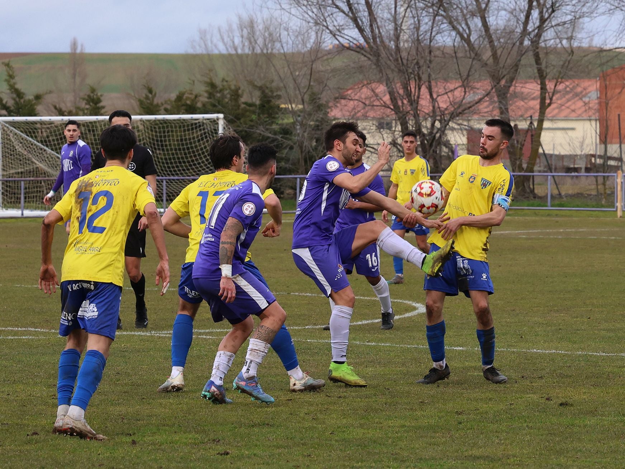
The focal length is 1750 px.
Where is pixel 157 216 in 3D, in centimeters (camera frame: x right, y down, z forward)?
(-87, -10, 986)

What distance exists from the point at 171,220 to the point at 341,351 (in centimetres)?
158

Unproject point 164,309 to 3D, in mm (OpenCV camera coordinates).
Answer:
(-1734, 882, 20539)

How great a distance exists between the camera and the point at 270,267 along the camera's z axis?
30262 millimetres

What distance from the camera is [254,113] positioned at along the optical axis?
74.1 meters

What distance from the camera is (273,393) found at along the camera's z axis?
1220 cm

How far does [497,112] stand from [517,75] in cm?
229

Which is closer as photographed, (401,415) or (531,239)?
(401,415)

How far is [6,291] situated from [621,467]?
1603 cm

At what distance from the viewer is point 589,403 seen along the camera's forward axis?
11282 mm

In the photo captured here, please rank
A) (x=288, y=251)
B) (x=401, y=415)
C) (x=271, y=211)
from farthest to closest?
(x=288, y=251), (x=271, y=211), (x=401, y=415)

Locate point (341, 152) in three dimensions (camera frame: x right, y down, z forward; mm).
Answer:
(225, -626, 13431)

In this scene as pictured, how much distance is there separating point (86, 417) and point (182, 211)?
277 centimetres

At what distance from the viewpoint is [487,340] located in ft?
42.5

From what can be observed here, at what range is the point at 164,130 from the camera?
62.1m

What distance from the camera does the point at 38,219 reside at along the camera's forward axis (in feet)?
175

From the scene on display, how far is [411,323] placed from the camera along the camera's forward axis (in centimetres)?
1896

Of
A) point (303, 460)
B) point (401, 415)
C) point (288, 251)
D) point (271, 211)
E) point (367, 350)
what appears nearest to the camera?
point (303, 460)

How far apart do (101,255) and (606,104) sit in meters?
71.6

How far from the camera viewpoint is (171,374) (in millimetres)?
12277

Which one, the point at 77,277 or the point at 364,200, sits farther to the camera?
the point at 364,200

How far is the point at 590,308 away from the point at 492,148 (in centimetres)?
757

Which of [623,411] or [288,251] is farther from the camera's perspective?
[288,251]
